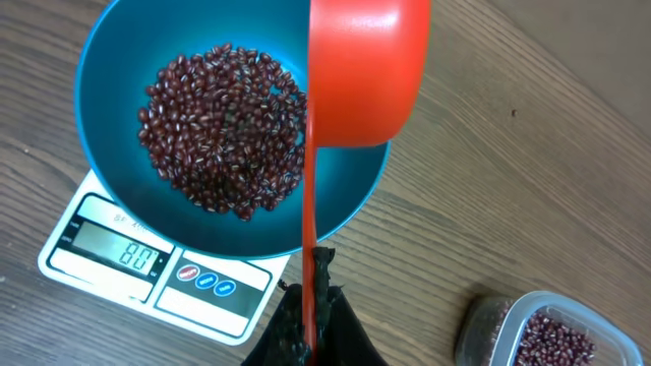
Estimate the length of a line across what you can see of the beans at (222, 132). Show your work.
Physical span ≈ 11.8 cm
Endpoints: (202, 208), (246, 48)
Apparent span = √((246 − 202)² + (208 − 48)²) = 166 px
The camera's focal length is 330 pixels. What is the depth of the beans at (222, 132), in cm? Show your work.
Distance = focal length × physical span ÷ apparent span = 330 × 11.8 ÷ 166 = 23.5 cm
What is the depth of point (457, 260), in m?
0.33
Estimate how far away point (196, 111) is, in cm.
21.7
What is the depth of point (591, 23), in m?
0.43
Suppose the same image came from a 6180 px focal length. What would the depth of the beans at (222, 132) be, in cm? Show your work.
Distance = focal length × physical span ÷ apparent span = 6180 × 11.8 ÷ 166 = 439.3 cm
